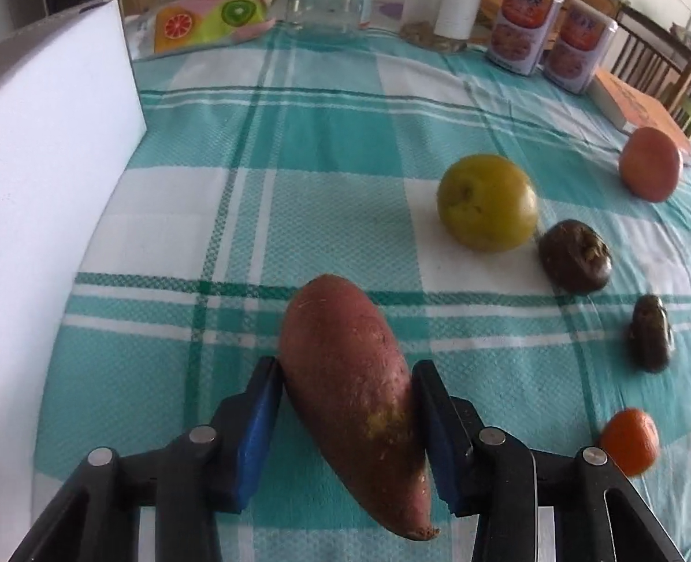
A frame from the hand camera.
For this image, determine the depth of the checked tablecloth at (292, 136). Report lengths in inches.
8.1

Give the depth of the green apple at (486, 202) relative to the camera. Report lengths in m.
0.144

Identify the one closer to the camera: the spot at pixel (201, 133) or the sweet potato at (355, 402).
sweet potato at (355, 402)

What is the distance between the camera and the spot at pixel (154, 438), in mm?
111

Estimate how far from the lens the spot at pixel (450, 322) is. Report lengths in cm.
15.1

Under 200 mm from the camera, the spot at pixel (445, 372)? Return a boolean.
true

